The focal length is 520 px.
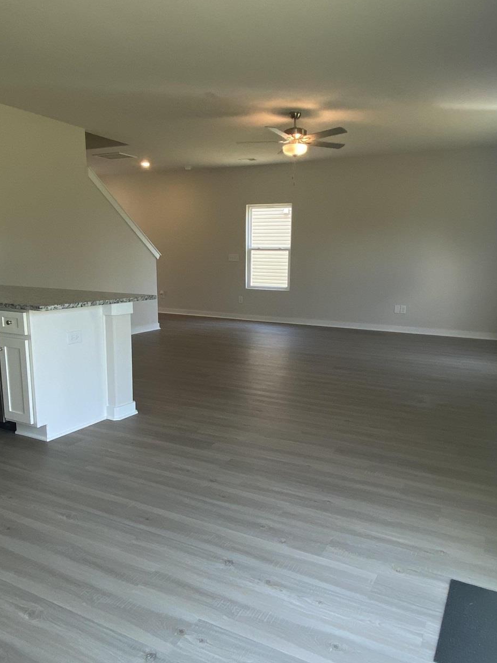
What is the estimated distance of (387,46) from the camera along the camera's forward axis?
388 cm

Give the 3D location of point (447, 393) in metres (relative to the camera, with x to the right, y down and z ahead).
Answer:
(1.90, 0.61, 4.92)

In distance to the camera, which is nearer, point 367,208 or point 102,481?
point 102,481

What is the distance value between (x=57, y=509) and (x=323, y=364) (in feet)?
13.0

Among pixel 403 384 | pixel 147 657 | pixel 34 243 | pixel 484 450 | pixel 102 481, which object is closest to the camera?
pixel 147 657

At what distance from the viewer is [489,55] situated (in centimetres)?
397

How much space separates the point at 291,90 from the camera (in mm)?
4971

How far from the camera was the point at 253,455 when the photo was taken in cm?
339

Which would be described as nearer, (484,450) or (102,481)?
(102,481)

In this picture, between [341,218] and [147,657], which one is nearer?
[147,657]

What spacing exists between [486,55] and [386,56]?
2.39 ft

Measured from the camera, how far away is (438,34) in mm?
3633

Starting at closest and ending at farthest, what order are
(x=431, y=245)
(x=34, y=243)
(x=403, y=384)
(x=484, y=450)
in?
1. (x=484, y=450)
2. (x=403, y=384)
3. (x=34, y=243)
4. (x=431, y=245)

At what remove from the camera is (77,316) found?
3740mm

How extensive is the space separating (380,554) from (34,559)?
1523 mm

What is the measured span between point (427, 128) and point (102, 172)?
6180mm

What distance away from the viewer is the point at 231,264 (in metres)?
9.92

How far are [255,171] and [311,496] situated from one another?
7.51m

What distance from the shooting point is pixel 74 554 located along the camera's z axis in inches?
89.1

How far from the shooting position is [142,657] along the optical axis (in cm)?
169

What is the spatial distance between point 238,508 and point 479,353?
529cm

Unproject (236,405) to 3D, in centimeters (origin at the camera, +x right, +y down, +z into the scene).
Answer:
(-10, 65, 448)

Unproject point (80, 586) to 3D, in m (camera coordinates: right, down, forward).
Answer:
(-0.67, 1.03, 2.05)
